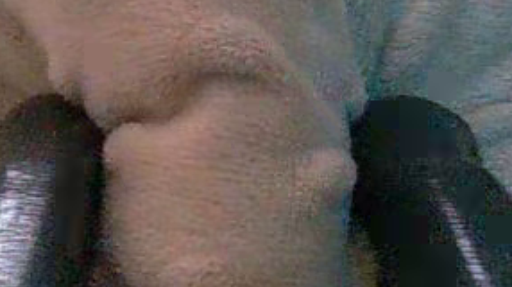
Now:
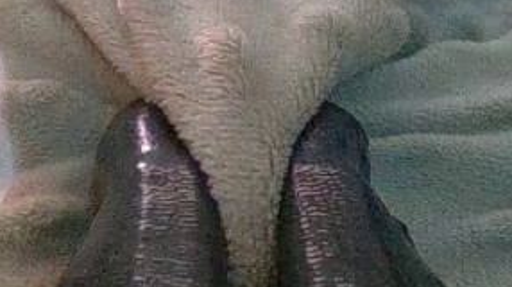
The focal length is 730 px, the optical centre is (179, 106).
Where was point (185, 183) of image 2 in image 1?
moved
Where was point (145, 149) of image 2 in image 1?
moved
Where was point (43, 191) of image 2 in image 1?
moved
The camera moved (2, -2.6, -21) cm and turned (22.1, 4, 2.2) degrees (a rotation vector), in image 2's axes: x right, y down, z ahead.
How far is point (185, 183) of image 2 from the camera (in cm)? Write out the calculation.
Match in image 1: it moved, so can't triangulate
Depth by eye ≈ 7.0 cm
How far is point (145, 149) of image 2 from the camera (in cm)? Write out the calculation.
Match in image 1: it moved, so can't triangulate
Depth by eye ≈ 7.6 cm
